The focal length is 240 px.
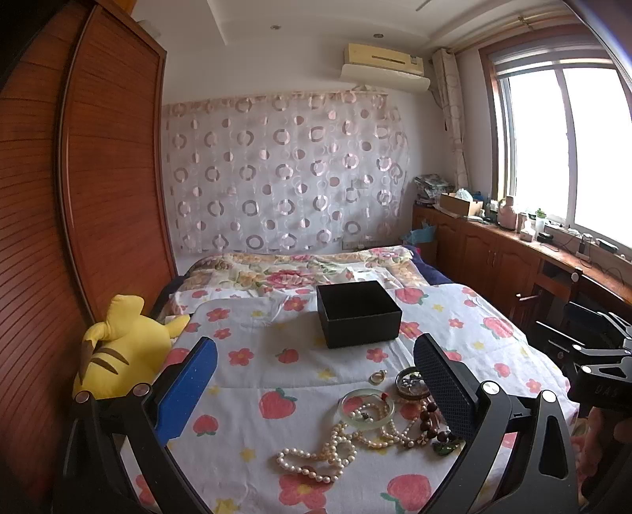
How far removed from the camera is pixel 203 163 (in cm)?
187.0

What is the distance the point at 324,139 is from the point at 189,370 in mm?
2233

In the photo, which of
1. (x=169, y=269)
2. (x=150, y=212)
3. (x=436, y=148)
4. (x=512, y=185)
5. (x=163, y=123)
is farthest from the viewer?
(x=436, y=148)

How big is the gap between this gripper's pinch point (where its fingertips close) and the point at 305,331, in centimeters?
31.3

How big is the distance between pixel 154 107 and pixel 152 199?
52.8 centimetres

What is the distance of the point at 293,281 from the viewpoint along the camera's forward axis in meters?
1.265

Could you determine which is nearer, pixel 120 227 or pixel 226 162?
pixel 120 227

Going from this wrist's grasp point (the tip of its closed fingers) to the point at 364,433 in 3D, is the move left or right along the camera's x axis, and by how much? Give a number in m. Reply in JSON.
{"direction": "right", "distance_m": 0.058}

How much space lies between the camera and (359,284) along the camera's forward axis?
48.8cm

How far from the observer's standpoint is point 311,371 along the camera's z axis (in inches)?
13.40

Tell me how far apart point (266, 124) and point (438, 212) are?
1.701 meters

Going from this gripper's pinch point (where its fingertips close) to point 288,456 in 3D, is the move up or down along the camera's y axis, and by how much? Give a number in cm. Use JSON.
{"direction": "down", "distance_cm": 17.3}

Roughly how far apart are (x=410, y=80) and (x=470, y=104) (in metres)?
0.614

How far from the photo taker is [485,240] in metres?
1.384

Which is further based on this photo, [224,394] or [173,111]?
[173,111]

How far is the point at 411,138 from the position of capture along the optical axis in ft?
6.683

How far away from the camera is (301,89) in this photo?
1.765 metres

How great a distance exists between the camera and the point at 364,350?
37.9 cm

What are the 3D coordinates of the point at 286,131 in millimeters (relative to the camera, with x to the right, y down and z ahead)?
(-256, -1212, 1891)

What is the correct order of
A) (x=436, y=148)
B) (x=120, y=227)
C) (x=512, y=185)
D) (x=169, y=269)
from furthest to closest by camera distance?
(x=436, y=148) > (x=512, y=185) > (x=169, y=269) > (x=120, y=227)

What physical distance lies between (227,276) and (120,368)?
0.862m

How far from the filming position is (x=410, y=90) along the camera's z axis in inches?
71.86

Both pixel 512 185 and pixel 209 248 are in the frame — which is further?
pixel 209 248

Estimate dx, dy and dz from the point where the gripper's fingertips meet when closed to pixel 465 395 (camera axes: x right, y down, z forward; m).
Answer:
(0.051, 0.008, -0.068)

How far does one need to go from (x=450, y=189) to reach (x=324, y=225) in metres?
1.303

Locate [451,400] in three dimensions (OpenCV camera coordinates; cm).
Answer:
(5.0, 4.8, 6.9)

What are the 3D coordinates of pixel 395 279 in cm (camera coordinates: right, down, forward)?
(42.0, 5.7, 123.6)
